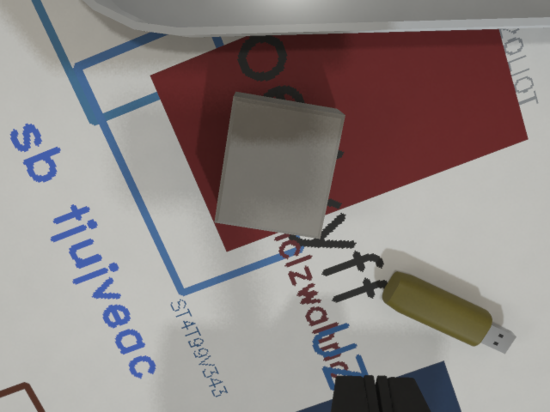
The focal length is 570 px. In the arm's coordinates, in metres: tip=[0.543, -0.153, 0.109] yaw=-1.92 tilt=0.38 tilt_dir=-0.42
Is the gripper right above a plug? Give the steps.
Plug: pixel (445, 312)
Where the gripper would land: (328, 264)
Error right in the image ≈ 0.042 m
Error up in the image ≈ -0.013 m
Image right, in the arm's axes = (cos(yaw), sin(yaw)) = (cos(-1.92), sin(-1.92)) = (-0.342, -0.940)
Image up, in the arm's axes = (-sin(yaw), cos(yaw)) = (0.940, -0.342)
Move = error right × image right + error up × image up = 0.042 × (-0.342, -0.940) + (-0.013) × (0.940, -0.342) = (-0.027, -0.035) m
New position = tip + move = (0.543, -0.153) + (-0.027, -0.035) = (0.516, -0.188) m
Distance to move = √((-0.027)² + (-0.035)²) = 0.044 m
Lined up (within 0.02 m)? 0.044 ≥ 0.02, so no
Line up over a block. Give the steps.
Block: pixel (278, 165)
Where the gripper would land: (328, 264)
Error right in the image ≈ -0.021 m
Error up in the image ≈ 0.042 m
Image right, in the arm's axes = (cos(yaw), sin(yaw)) = (cos(-1.92), sin(-1.92)) = (-0.342, -0.940)
Image up, in the arm's axes = (-sin(yaw), cos(yaw)) = (0.940, -0.342)
Move = error right × image right + error up × image up = -0.021 × (-0.342, -0.940) + 0.042 × (0.940, -0.342) = (0.047, 0.005) m
New position = tip + move = (0.543, -0.153) + (0.047, 0.005) = (0.590, -0.148) m
Distance to move = √(0.047² + 0.005²) = 0.047 m
Already lined up (within 0.02 m)? 0.047 ≥ 0.02, so no
